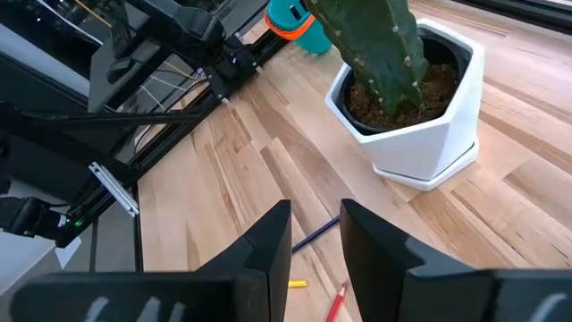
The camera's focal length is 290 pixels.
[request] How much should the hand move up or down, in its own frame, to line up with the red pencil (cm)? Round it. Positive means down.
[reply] 21
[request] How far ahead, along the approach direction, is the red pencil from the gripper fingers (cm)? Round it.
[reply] 16
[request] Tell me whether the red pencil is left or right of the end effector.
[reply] right
